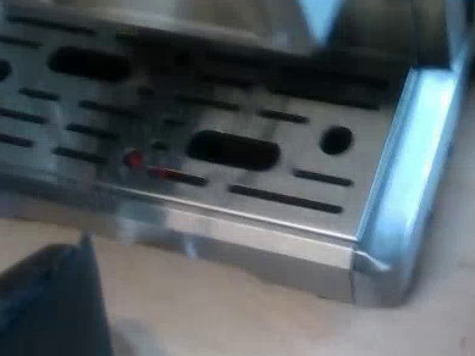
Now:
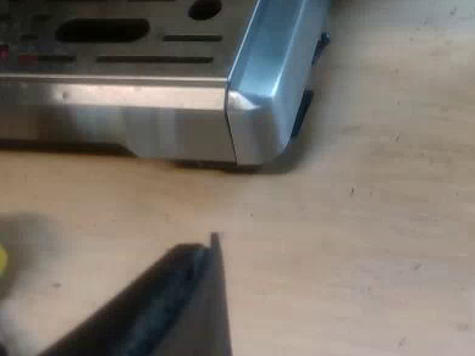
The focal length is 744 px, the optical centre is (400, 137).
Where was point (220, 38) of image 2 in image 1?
[350, 183]
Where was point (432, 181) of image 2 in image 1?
out of view
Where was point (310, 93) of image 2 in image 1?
[430, 216]
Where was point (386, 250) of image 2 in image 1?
out of view
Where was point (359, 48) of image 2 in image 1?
out of view
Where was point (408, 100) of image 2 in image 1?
out of view
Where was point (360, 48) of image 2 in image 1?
out of view
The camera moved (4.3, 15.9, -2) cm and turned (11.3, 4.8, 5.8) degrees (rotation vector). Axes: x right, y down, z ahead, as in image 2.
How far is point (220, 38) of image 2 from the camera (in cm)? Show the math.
Same point in image 1: (350, 183)
Lens distortion: small
Without the rotation = (350, 183) rotated by (-11.3, -4.8, -5.8) degrees = (297, 343)
Shift in y = 343 - 38 = 305 px
Pixels from centre = 343 - 137 = 206 px
Depth = (focal length × move down - pixels from centre × move ahead) / shift = (744 × 15.9 - 206 × (-2)) / 305 = (11829.6 - (-412)) / 305 = 12241.6 / 305 = 40.1 cm
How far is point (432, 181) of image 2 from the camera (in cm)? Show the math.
Same point in image 1: out of view, so can't triangulate
Estimated depth ≈ 39.7 cm
